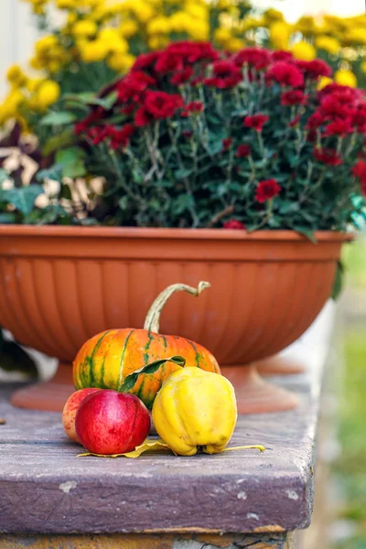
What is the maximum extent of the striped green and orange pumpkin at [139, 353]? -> 6.5 inches
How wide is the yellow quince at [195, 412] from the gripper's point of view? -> 3.0 inches
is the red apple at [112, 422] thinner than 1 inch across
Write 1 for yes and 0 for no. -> 0
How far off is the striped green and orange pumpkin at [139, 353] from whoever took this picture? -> 49.6 inches
